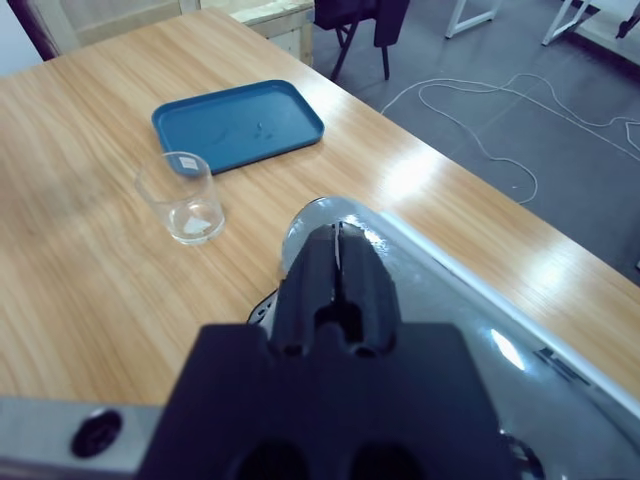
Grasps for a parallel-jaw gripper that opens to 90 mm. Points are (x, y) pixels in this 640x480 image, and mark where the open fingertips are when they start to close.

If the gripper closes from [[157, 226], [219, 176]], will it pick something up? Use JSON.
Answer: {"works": true}

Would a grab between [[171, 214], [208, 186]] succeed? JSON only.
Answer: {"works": false, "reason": "too_narrow"}

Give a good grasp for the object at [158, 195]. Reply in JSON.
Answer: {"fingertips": [[138, 207], [220, 178]]}

